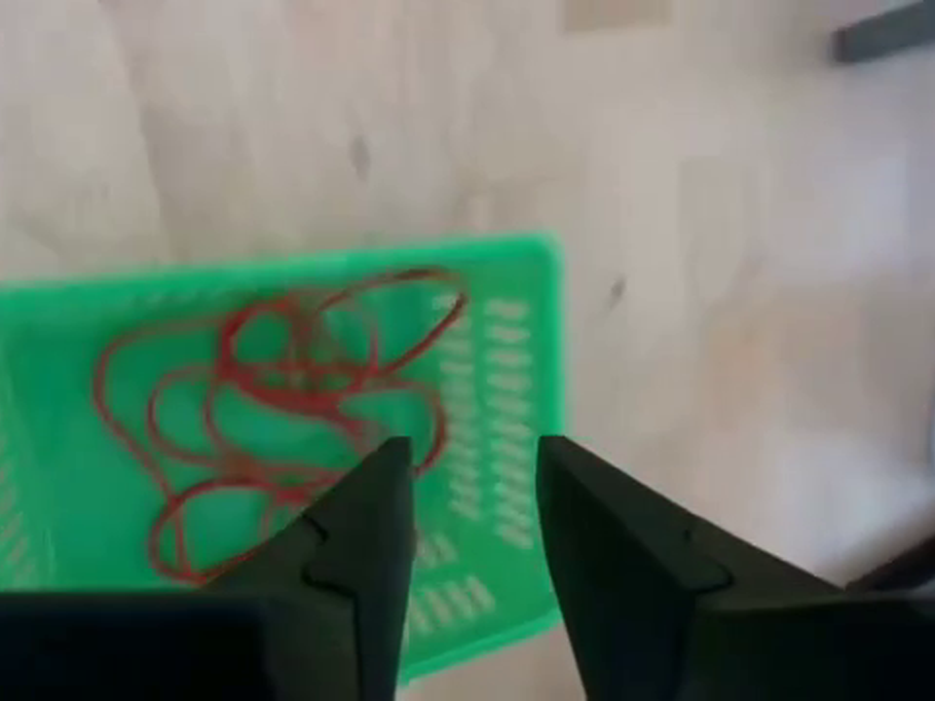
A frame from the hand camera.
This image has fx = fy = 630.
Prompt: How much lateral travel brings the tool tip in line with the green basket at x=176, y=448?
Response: Maybe 8.2 cm left.

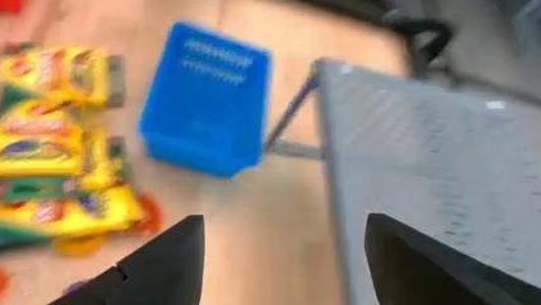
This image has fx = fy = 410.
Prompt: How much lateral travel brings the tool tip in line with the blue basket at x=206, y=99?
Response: Maybe 5.6 cm left.

